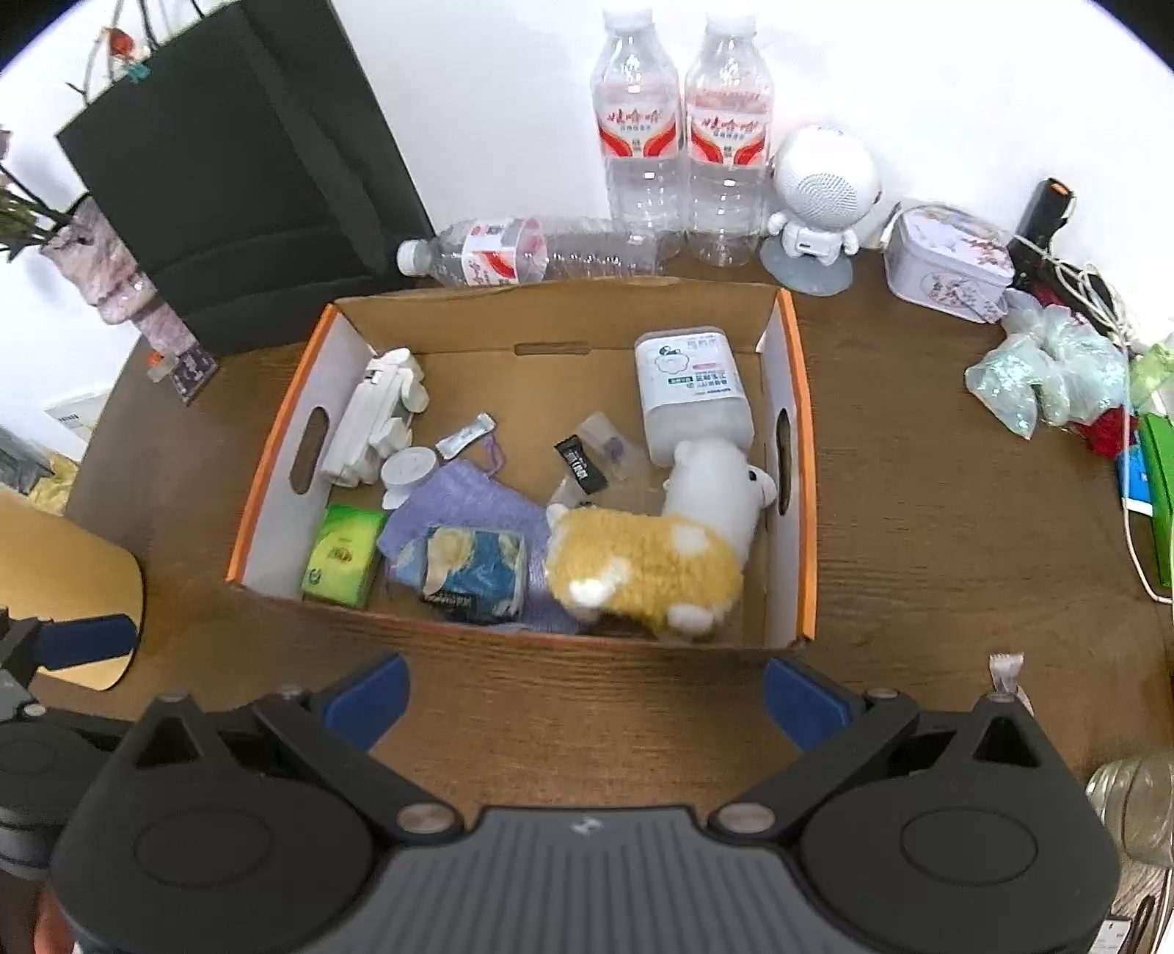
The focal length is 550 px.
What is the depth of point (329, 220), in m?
0.334
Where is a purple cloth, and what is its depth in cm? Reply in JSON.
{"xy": [470, 500], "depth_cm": 34.5}
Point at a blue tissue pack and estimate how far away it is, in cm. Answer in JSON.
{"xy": [478, 566], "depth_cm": 31.1}
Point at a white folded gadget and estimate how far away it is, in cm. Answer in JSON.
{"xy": [375, 419], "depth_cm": 36.9}
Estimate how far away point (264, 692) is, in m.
0.340
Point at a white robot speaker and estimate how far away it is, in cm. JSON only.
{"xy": [822, 191], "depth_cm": 31.1}
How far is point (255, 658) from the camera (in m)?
0.350
